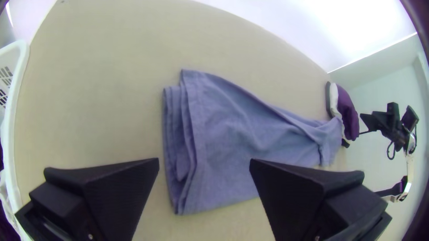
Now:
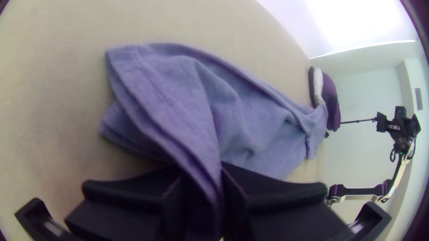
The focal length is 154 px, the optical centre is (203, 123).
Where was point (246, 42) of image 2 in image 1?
[260, 75]
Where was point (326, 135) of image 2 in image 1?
[346, 145]
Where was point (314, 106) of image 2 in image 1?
[330, 118]
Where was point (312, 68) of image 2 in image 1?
[328, 82]
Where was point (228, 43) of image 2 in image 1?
[246, 80]
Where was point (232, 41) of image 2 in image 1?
[249, 78]
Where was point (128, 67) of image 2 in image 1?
[191, 104]
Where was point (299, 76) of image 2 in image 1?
[314, 93]
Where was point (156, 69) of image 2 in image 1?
[205, 106]
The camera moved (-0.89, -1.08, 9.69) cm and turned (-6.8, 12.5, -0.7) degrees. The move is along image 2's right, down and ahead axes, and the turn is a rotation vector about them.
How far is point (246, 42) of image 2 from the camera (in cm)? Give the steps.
Same point in image 1: (260, 75)
Lens distortion: too large to triangulate
Estimated depth ≈ 20.0 cm
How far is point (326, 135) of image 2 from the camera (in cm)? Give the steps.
Same point in image 1: (346, 145)
Lens distortion: too large to triangulate
Estimated depth ≈ 58.2 cm
